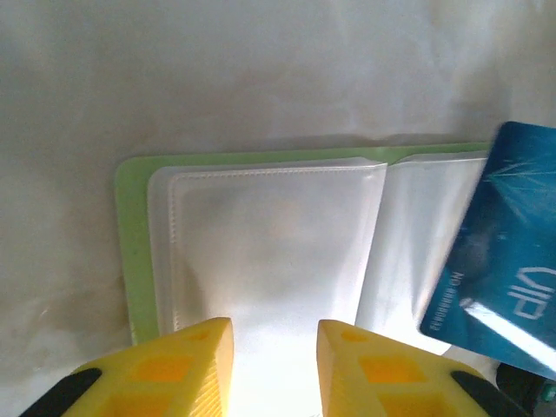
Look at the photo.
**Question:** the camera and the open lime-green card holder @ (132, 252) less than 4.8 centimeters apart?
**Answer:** no

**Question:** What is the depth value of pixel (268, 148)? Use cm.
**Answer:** Pixel (268, 148) sits about 9.0 centimeters away.

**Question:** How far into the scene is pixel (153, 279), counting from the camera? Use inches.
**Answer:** The depth is 3.5 inches.

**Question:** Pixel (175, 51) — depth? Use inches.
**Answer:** About 2.8 inches.

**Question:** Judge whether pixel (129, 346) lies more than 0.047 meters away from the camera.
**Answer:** yes

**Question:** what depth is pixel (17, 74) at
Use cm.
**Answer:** That's 6.1 centimeters.

